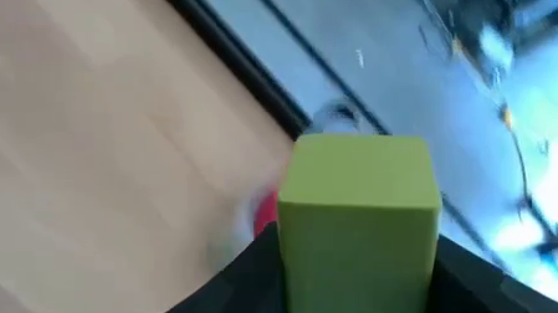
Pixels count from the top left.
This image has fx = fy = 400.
1. closer one? pixel (554,266) / the green block at (359,272)
The green block at (359,272), I think.
2. Pixel (523,168) or pixel (4,96), farther from camera?
Pixel (523,168) is deeper.
3. Tell me the depth offset from pixel (138,72) to pixel (398,109).
Approximately 172 cm.
4. what is distance of pixel (507,71) to the camera
About 301 cm from the camera.
5. depth from camera for pixel (219,214)
32 cm from the camera.
6. dist the green block at (359,272) to pixel (138,72)?
Roughly 31 cm.
